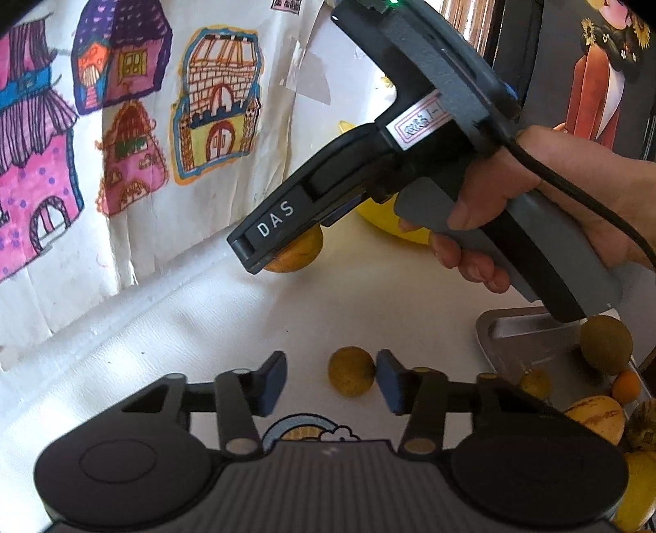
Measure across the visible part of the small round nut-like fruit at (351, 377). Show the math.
Physical size ~ 2.8 cm
Endpoints: (351, 346), (351, 397)
Size in pixels = 397 - 346 = 51 px
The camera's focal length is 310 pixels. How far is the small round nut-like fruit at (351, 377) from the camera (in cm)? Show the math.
Depth = focal length * physical size / size in pixels = 310 * 2.8 / 51 = 17.0 cm
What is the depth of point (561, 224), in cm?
10.4
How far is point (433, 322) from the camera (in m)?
0.23
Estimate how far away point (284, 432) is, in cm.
14.1
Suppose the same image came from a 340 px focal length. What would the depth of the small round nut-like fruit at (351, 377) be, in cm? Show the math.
Depth = focal length * physical size / size in pixels = 340 * 2.8 / 51 = 18.7 cm
